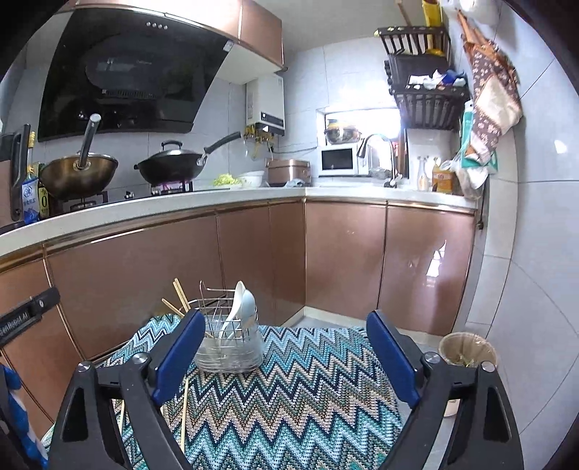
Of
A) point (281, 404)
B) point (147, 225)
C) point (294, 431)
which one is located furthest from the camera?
point (147, 225)

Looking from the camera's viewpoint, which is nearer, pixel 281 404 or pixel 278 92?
pixel 281 404

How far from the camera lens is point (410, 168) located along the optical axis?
1.286 m

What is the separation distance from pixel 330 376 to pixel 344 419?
0.106 m

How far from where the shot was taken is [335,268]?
1.192 metres

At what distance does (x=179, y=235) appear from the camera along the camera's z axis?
0.613 meters

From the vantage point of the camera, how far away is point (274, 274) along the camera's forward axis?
1.050 meters

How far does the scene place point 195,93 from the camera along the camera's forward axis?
2.837 feet

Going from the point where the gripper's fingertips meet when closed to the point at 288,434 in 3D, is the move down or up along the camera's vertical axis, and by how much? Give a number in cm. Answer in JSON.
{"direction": "down", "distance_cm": 23.5}

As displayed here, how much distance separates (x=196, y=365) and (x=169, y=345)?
38.4 centimetres

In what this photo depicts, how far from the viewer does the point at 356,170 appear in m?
1.463

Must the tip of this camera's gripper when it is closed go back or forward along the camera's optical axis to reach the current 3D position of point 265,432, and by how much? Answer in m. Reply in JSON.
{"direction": "forward", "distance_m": 0.121}

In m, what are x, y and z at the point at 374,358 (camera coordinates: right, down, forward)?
(0.183, 0.222, 0.398)

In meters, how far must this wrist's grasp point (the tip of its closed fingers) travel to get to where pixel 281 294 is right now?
1.017

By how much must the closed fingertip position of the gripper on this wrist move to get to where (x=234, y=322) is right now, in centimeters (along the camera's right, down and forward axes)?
(-9.3, 8.8, 24.0)

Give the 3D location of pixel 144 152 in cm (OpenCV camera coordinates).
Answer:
(-74.3, -52.0, 90.2)

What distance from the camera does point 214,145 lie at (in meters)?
0.783

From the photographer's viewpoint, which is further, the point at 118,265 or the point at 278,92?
the point at 278,92

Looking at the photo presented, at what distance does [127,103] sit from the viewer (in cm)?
63.8

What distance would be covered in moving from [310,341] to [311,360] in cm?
6.8

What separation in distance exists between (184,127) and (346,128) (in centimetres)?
111.4

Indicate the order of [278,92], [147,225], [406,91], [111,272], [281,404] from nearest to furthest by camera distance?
[281,404] < [111,272] < [147,225] < [406,91] < [278,92]

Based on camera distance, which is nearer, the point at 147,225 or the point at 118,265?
the point at 118,265

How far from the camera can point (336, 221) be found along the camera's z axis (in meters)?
1.124

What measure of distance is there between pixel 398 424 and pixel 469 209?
0.926m

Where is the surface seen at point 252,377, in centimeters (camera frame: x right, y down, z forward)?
(-6.6, 24.1, 37.2)

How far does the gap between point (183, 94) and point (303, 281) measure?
4.091 ft
